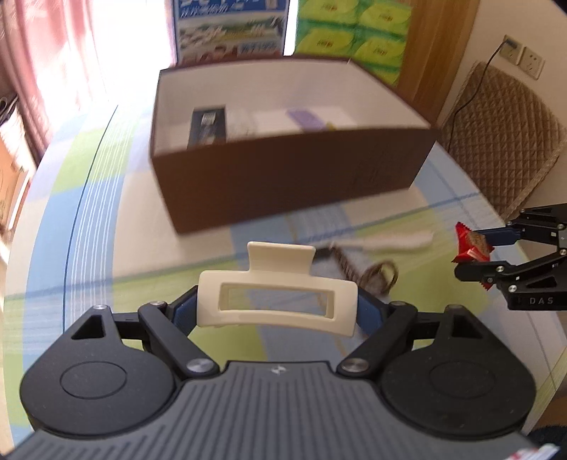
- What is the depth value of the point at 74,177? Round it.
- around 13 in
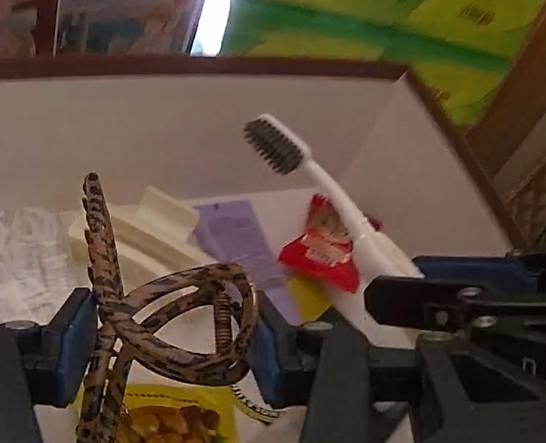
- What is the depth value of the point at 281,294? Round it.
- around 12 in
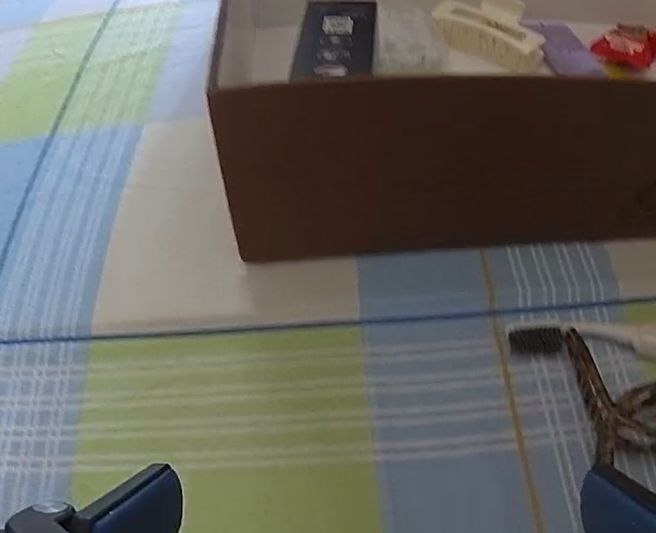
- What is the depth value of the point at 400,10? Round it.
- around 18 in
